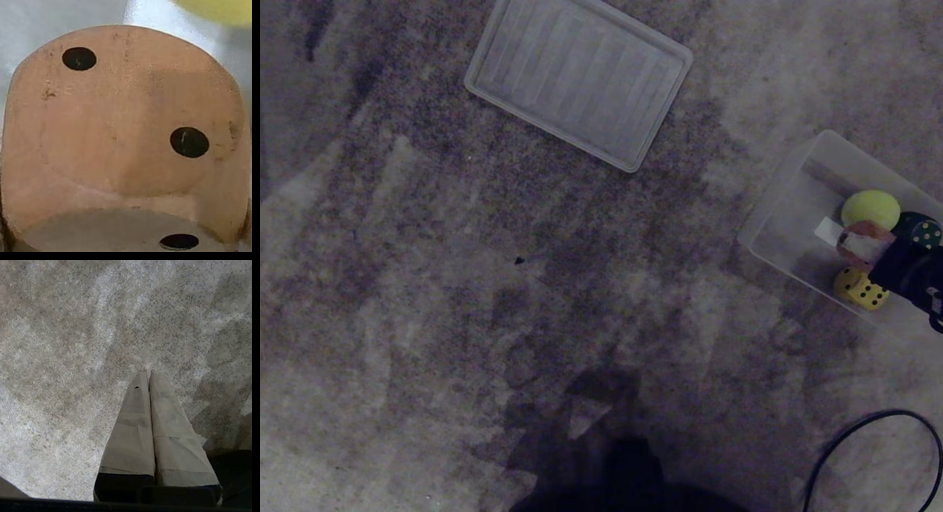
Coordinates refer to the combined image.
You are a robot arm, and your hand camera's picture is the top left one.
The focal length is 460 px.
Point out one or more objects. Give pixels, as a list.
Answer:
- beige die [126,149]

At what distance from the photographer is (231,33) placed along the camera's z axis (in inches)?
8.02

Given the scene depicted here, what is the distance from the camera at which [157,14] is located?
0.20 m

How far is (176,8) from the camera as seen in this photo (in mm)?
203

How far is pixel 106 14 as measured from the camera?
20.8 cm

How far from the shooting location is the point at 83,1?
0.21m
